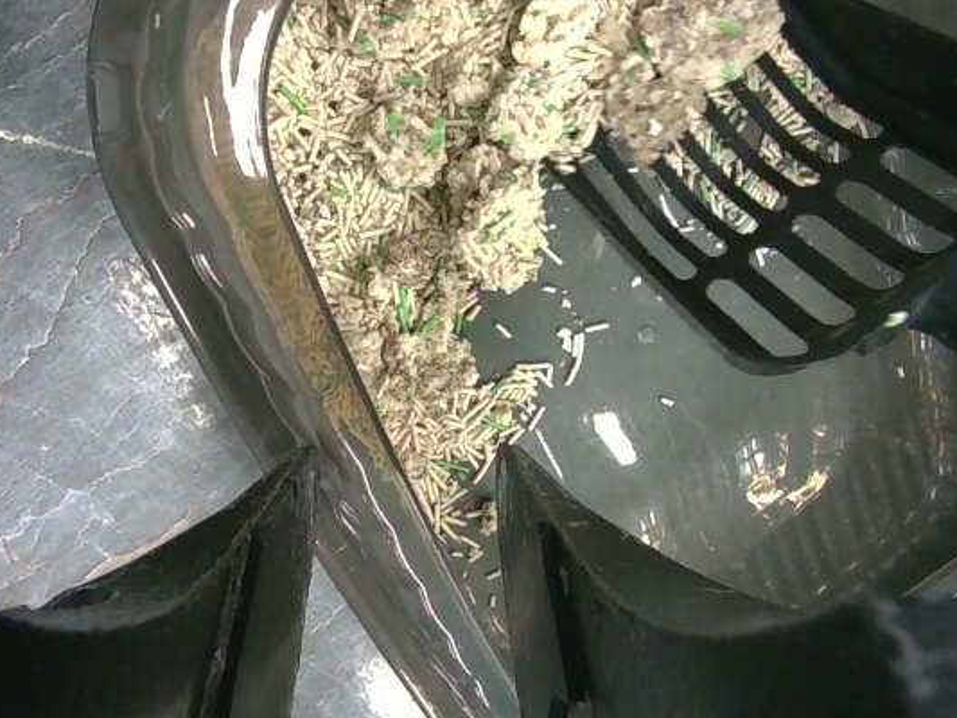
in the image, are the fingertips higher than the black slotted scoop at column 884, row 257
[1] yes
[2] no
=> [2]
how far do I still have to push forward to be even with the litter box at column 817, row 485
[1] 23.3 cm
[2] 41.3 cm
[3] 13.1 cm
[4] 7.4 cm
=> [4]
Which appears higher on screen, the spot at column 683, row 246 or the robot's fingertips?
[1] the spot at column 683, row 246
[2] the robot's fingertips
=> [1]
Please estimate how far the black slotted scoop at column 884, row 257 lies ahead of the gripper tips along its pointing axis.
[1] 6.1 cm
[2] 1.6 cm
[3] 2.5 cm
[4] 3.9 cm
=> [1]
